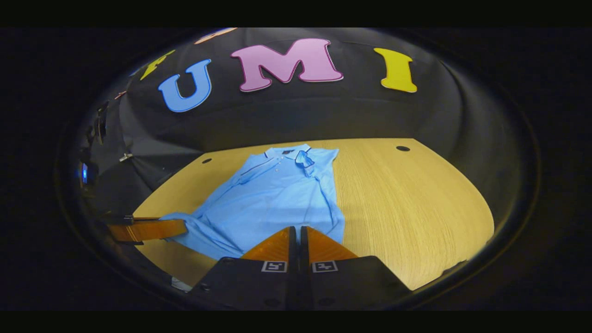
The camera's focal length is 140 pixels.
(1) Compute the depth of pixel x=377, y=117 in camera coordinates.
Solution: Close to 456 millimetres.
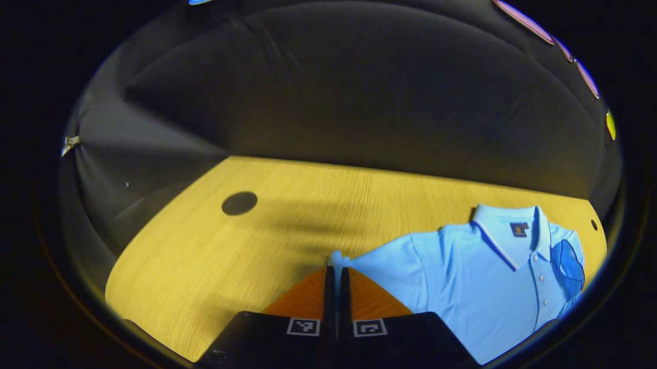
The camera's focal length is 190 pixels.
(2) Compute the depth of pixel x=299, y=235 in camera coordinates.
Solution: Close to 191 millimetres.
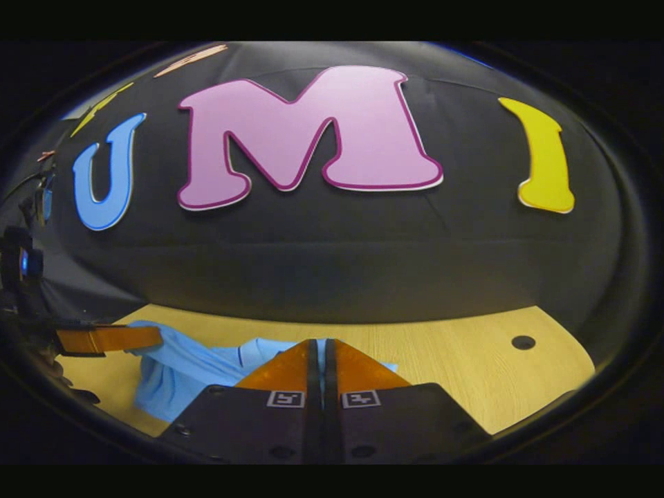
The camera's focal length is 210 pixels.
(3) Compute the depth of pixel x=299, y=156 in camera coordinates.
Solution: Close to 231 millimetres.
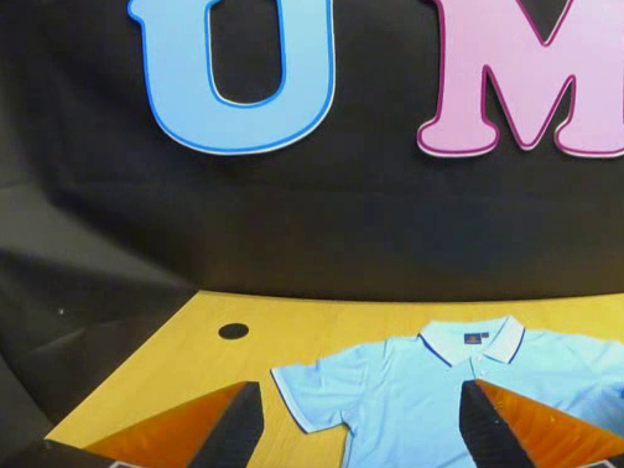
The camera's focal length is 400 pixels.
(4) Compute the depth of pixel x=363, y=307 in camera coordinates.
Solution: Close to 719 millimetres.
